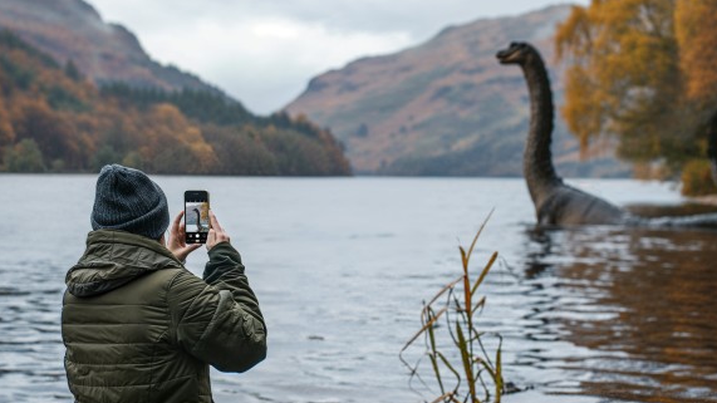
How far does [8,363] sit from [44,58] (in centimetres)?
2218

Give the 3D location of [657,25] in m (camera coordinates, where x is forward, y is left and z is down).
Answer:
(42.83, -11.36, -6.68)

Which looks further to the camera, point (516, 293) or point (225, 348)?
point (516, 293)

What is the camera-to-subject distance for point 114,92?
18.8 meters

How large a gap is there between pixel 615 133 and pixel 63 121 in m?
34.1

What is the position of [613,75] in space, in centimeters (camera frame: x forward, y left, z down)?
(4191, -948, -467)

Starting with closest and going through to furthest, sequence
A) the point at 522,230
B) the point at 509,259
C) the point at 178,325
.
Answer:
the point at 178,325 → the point at 509,259 → the point at 522,230

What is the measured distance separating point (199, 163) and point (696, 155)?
140ft

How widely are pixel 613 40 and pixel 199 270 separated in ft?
86.4

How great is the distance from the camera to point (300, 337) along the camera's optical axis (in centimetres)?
1186

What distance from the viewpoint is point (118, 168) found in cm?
319

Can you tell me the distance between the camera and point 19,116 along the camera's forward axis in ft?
48.3

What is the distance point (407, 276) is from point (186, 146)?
13799 mm

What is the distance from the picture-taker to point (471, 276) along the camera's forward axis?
19.5 m

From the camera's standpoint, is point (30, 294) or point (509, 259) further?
point (509, 259)

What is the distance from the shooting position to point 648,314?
1332 cm

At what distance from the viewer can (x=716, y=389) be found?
27.7 ft

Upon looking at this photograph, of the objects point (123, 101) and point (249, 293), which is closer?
point (249, 293)

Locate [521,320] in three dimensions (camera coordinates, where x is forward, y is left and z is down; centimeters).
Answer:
(1301, -189, 138)

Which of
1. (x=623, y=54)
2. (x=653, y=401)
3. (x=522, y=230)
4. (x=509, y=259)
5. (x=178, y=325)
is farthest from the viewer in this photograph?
(x=623, y=54)

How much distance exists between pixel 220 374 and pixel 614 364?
3.42 metres

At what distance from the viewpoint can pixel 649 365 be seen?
9.63 meters

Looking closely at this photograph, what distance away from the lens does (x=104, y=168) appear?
10.6 feet
